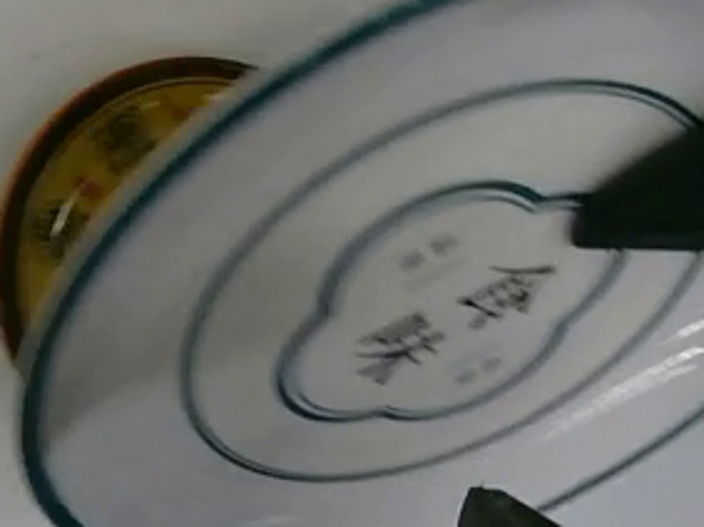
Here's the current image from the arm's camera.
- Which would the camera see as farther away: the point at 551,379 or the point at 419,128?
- The point at 551,379
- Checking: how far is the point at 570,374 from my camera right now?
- 23.5cm
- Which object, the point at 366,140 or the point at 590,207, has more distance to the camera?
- The point at 590,207
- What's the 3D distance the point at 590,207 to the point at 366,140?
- 5.5cm
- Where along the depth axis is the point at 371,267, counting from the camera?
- 18.1cm
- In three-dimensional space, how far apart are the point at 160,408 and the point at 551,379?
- 9.8cm
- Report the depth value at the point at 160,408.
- 17.8cm
